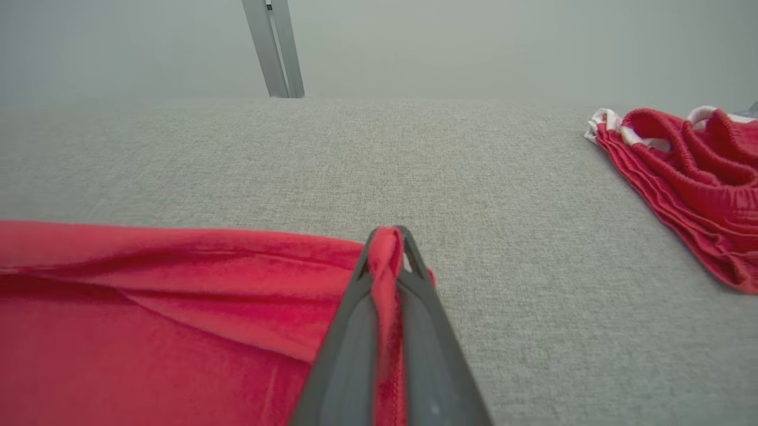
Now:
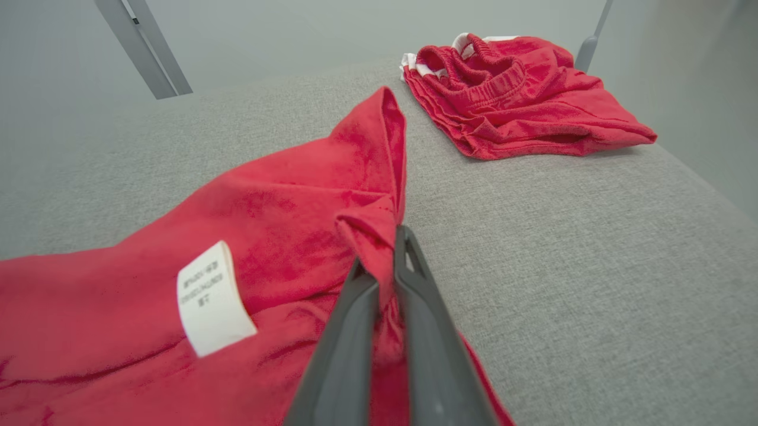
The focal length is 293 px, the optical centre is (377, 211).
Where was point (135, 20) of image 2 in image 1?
[268, 6]
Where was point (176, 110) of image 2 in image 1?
[315, 120]
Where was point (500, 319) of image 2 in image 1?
out of view
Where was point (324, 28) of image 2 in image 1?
[454, 50]
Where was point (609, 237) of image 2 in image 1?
out of view
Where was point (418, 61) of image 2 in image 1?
[625, 124]
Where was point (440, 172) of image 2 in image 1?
[689, 299]
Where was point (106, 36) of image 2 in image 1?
[238, 20]
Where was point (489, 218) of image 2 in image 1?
out of view
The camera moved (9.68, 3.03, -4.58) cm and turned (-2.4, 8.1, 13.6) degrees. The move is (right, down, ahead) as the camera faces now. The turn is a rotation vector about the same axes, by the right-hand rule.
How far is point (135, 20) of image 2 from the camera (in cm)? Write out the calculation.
In image 1: (268, 6)
Lens distortion: too large to triangulate
Depth ≈ 50.6 cm
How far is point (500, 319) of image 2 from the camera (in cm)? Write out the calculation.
In image 1: out of view, so can't triangulate
Depth ≈ 14.1 cm
